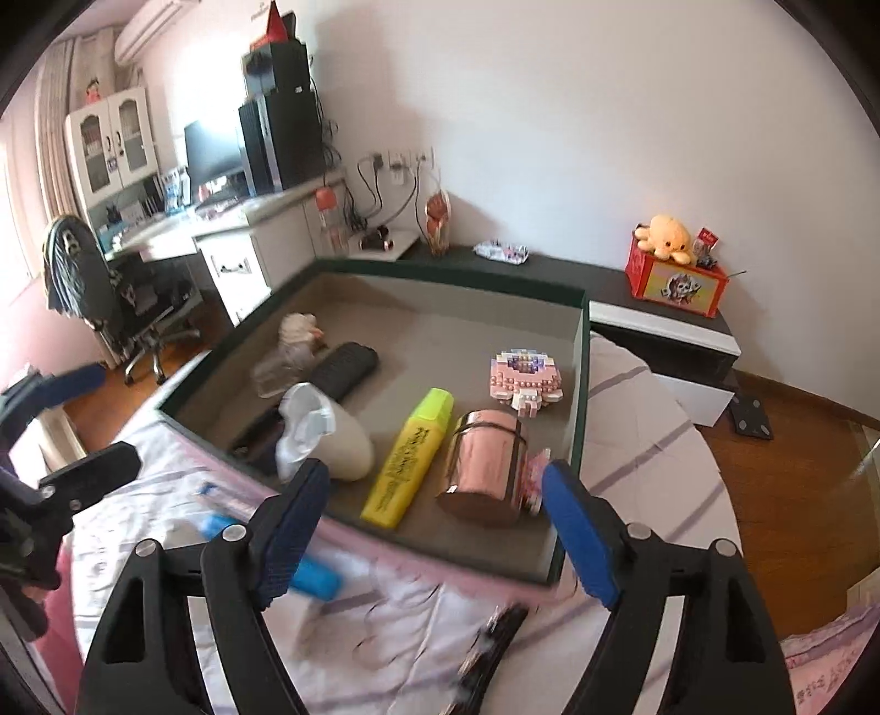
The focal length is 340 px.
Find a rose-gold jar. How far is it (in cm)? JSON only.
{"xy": [487, 468], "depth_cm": 16.5}
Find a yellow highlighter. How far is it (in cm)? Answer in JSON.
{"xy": [410, 457], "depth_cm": 20.7}
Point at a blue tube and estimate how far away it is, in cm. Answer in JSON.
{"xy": [308, 575], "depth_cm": 15.5}
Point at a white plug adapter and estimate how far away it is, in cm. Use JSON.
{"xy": [291, 623], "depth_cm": 12.9}
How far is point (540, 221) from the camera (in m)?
1.086
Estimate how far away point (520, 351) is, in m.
0.257
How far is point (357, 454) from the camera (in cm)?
19.6
